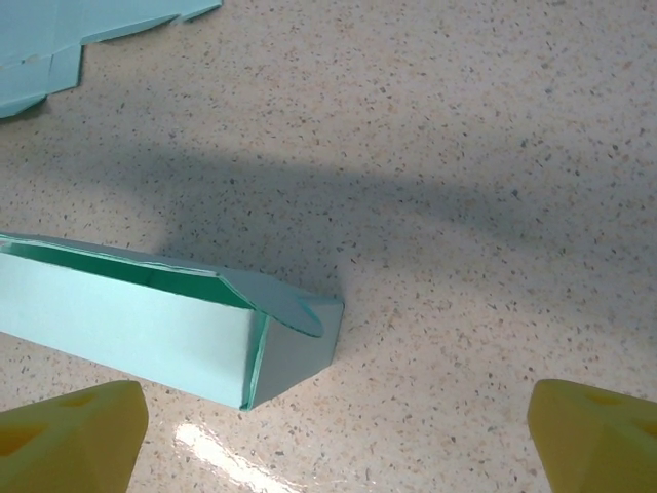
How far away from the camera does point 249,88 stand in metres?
0.305

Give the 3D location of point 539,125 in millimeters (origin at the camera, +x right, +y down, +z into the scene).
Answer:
(126, -75, 240)

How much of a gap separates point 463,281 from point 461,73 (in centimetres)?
13.6

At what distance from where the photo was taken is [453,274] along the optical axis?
23.6 centimetres

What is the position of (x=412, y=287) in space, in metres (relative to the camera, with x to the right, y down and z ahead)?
(0.049, 0.022, 0.242)

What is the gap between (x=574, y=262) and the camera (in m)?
0.220

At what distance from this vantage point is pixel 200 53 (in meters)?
0.326

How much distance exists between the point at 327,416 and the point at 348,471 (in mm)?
32

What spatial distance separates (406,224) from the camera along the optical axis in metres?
0.251

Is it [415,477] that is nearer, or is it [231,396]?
[231,396]

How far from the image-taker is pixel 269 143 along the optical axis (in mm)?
290

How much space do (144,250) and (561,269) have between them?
0.920ft

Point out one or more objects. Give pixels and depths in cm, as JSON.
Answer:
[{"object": "box", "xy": [144, 320], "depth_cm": 16.3}]

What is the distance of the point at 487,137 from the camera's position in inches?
9.73

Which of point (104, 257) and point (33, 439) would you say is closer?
point (33, 439)

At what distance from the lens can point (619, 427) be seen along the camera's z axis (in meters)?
0.066

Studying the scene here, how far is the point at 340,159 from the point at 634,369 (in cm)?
20.4

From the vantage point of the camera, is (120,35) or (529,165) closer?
(529,165)
